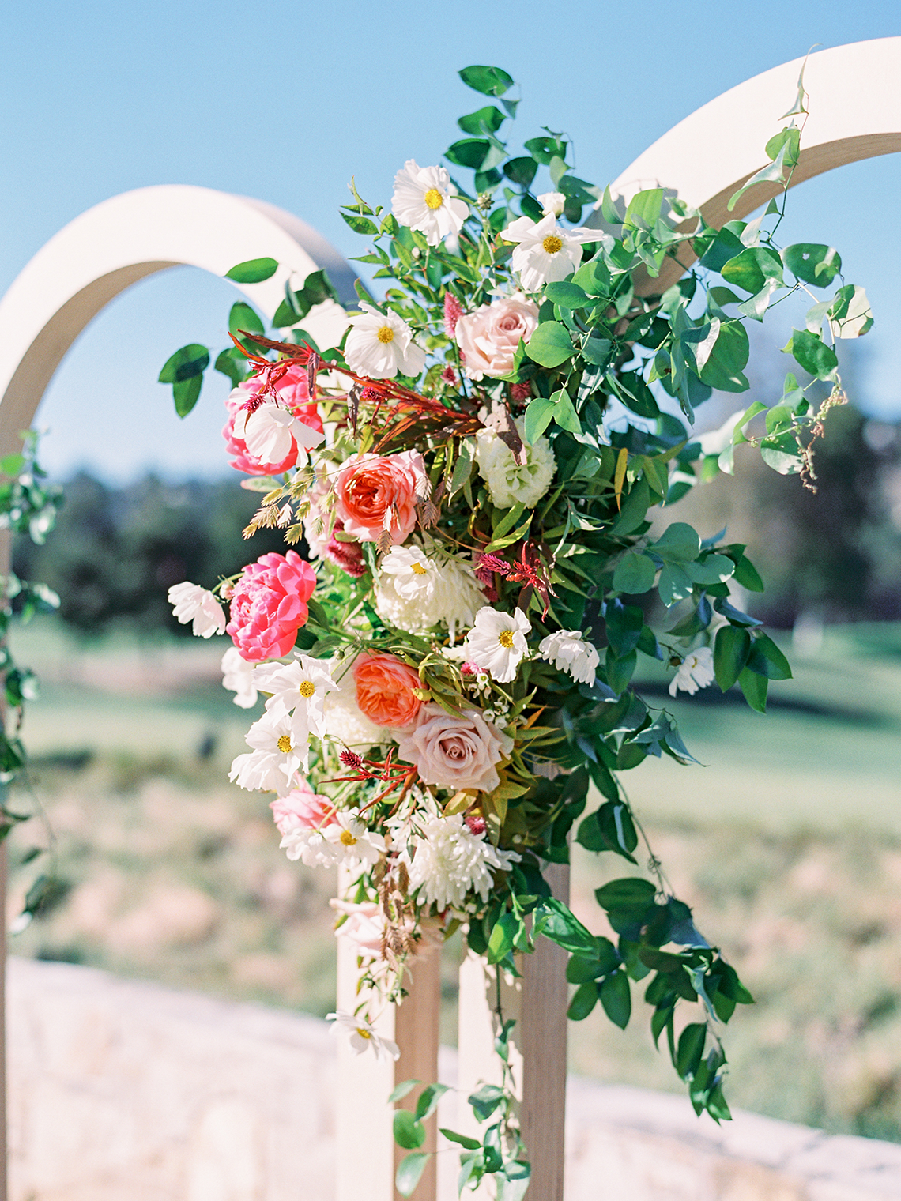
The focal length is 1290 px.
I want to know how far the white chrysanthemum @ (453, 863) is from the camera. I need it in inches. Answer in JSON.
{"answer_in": 39.8}

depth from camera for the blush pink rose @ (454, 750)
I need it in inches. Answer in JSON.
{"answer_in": 39.0}

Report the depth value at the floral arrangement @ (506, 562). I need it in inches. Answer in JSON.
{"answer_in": 38.6}

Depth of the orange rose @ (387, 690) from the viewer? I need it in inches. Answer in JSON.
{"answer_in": 39.2}

